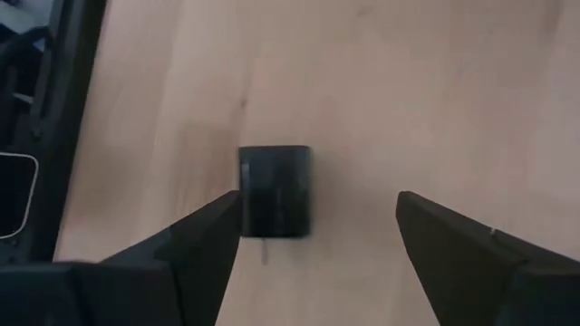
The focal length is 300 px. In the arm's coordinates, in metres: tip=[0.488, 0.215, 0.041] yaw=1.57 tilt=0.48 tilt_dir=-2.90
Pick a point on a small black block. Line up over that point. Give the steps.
Small black block: at (275, 191)
Going straight down, the gripper lands at: (320, 207)
Error right in the picture ≈ -0.017 m
Error up in the picture ≈ 0.007 m
Picture right, in the arm's axes = (cos(yaw), sin(yaw)) = (cos(1.57), sin(1.57)) = (0.001, 1.000)
Picture up, in the arm's axes = (-sin(yaw), cos(yaw)) = (-1.000, 0.001)
Move = error right × picture right + error up × picture up = -0.017 × (0.001, 1.000) + 0.007 × (-1.000, 0.001) = (-0.007, -0.017) m
Goal = tip + move = (0.488, 0.215) + (-0.007, -0.017) = (0.481, 0.198) m
Distance to move = √((-0.007)² + (-0.017)²) = 0.018 m
Lined up to begin with (within 0.02 m)? 0.018 < 0.02, so yes
